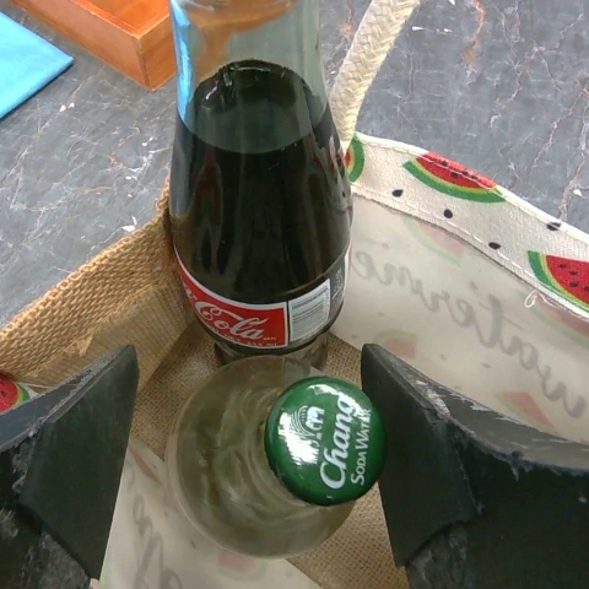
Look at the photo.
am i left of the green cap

Yes

